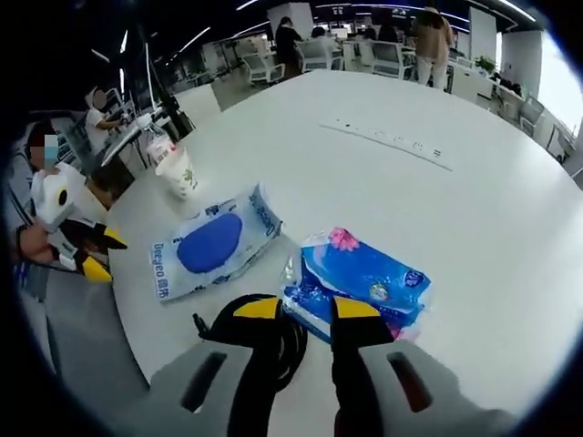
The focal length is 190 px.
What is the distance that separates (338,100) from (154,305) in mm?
633

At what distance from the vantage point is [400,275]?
16.9cm

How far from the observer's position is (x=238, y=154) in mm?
381

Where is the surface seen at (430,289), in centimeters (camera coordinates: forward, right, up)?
(16.0, 13.9, -8.1)

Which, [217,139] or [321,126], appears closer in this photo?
[321,126]

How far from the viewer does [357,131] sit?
0.359 metres

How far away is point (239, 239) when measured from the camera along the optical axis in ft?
0.767

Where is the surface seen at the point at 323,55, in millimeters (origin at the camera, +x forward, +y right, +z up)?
(2068, 340, 2270)

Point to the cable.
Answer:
(296, 344)

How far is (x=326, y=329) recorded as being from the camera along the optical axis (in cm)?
15.6

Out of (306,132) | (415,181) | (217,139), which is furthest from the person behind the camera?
(217,139)

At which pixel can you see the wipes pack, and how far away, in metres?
(214, 244), 0.233 metres

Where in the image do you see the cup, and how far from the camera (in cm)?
(179, 171), 27.1 cm

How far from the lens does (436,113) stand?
1.277ft

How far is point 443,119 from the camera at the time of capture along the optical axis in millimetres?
364

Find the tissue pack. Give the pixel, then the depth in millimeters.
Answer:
[360,282], 168 millimeters

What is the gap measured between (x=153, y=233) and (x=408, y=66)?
112.52 inches

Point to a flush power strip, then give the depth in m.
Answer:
(387, 141), 0.324 m

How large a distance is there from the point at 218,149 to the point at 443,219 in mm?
469

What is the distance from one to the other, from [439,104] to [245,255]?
69.5 centimetres

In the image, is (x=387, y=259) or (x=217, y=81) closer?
(x=387, y=259)

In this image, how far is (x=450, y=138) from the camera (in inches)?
12.16
